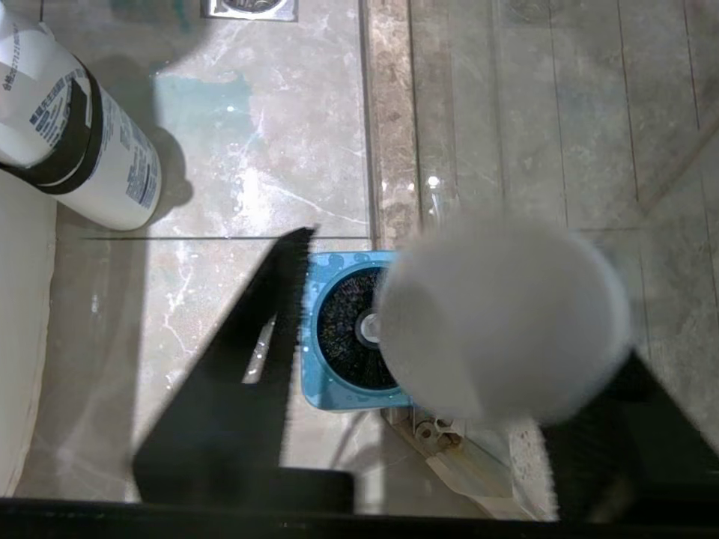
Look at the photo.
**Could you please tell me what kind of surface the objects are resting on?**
A wet, grey tiled floor

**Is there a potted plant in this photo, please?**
No, there is no potted plant in view.

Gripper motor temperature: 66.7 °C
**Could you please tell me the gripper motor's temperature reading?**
66.7 °C

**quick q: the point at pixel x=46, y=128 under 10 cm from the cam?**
No

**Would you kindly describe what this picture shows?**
A dark two-jawed gripper with a blurry, rounded white object near its right jaw is above a wet tiled floor, with a blue square item holding dark bristles below and a white container with a black band at the left.

